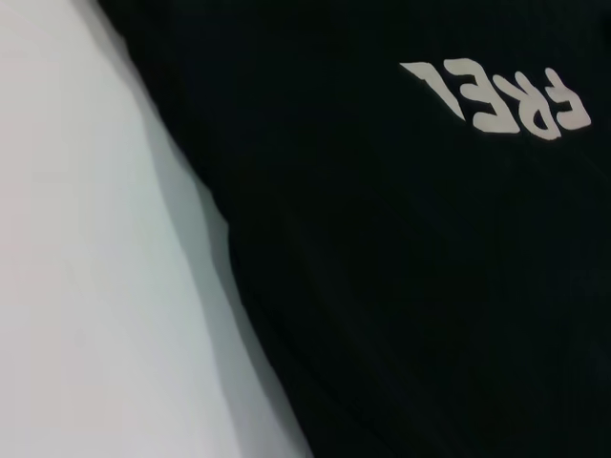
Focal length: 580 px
Can you measure the point at (92, 382) to the shirt at (410, 268)? Use centimetres.
Answer: 12.7
Judging from the image, how far is the point at (272, 441) from the point at (565, 248)? Use centimetres.
Answer: 18.7
Quick one: depth of the shirt at (410, 268)? Use centimetres.
Answer: 23.6
How far away from the viewer does the point at (608, 404) sit? Use centimetres.
Answer: 25.4
